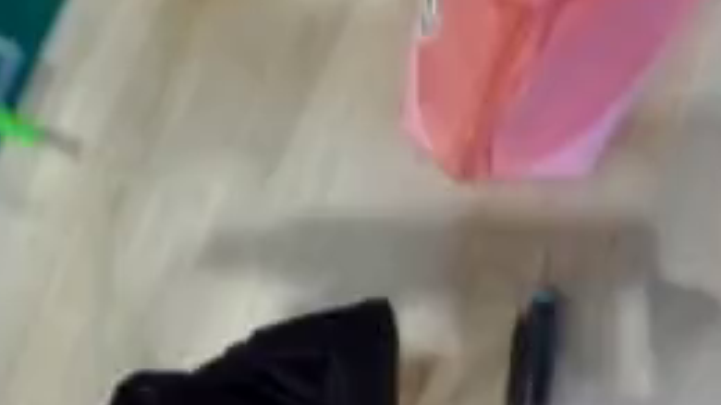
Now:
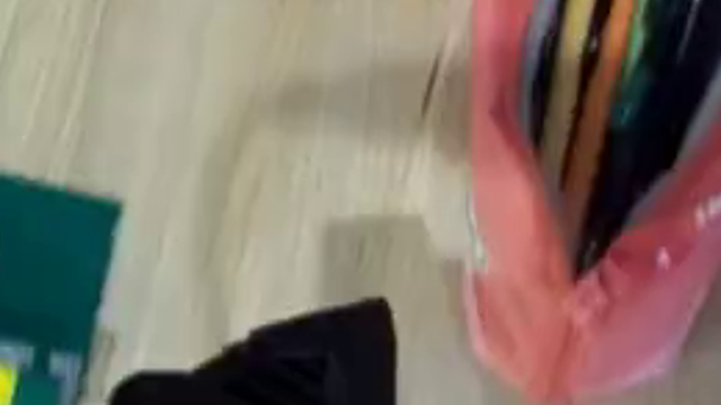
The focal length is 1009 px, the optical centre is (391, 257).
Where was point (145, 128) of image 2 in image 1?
out of view
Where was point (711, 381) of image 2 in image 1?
[621, 200]
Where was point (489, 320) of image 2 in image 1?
[426, 83]
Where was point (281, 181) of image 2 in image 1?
out of view
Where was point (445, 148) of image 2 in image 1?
out of view
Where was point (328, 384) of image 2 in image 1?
on the gripper
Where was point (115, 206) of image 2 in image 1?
out of view
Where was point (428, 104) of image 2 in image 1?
out of view
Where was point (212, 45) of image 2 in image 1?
out of view
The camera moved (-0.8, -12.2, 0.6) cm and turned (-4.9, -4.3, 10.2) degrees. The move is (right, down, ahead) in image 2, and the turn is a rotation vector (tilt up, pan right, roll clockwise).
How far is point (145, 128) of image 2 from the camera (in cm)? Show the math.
In image 1: out of view, so can't triangulate
Depth ≈ 41.0 cm
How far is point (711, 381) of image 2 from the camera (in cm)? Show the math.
In image 1: (621, 200)
Lens distortion: small
Without the rotation = (621, 200) rotated by (4.9, 4.3, -10.2) degrees = (683, 63)
Shift in y = 63 - 381 = -318 px
Pixels from centre = 63 - 257 = -194 px
Depth = (focal length × move down - pixels from centre × move ahead) / shift = (1009 × (-12.2) - (-194) × 0.6) / (-318) = (-12309.8 - (-116.4)) / (-318) = -12193.4 / (-318) = 38.3 cm
